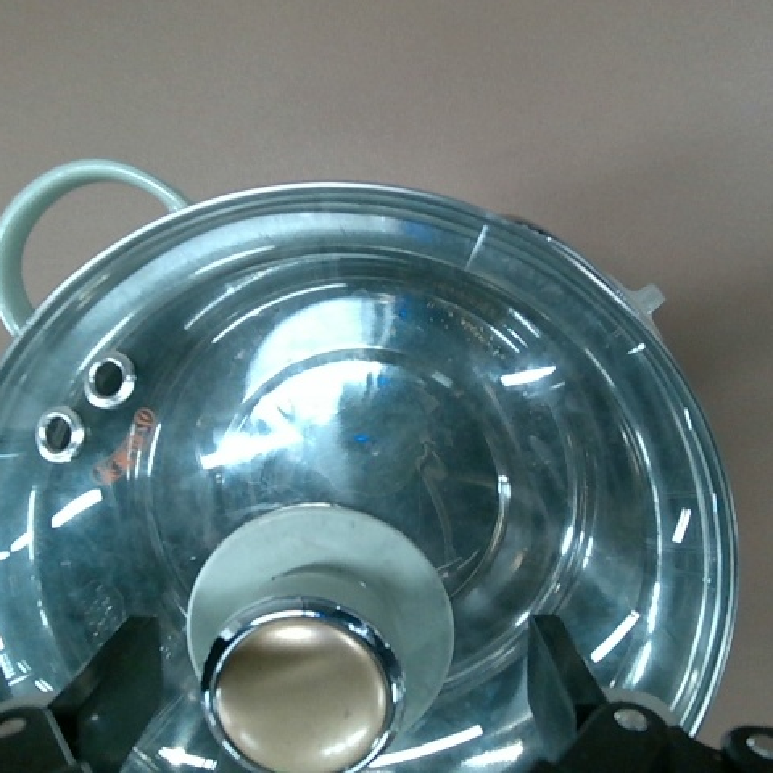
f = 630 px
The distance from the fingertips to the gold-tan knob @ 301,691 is 3 cm.
